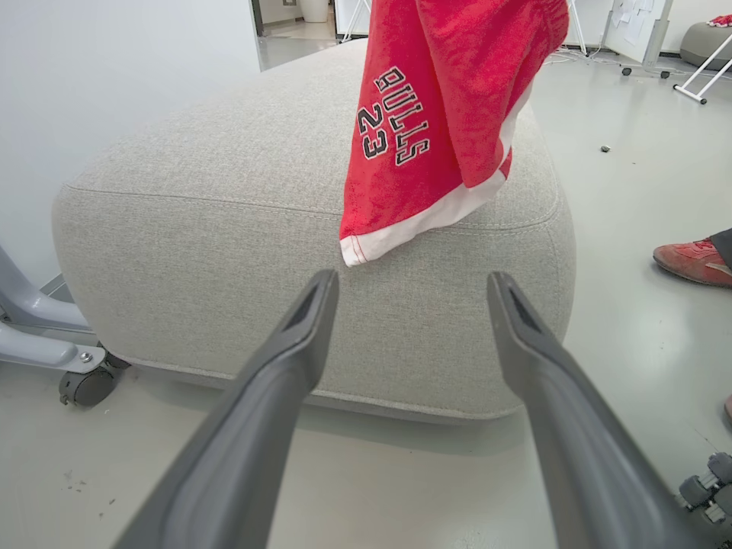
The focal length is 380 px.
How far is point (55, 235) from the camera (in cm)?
37.3
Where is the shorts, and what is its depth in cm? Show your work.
Position in the image: (432, 115)
Edges: (355, 118), (512, 141)
Span in pixels = sqrt((512 - 355)**2 + (141 - 118)**2) = 159 px
Actual span ~ 10.5 cm
Depth = focal length * actual span / span in pixels = 380 * 10.5 / 159 = 25.1 cm
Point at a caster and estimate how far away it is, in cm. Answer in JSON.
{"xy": [78, 382], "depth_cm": 48.4}
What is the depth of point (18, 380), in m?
0.53
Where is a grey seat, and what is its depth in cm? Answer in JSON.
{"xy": [219, 228], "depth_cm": 32.7}
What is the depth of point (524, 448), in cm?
48.3
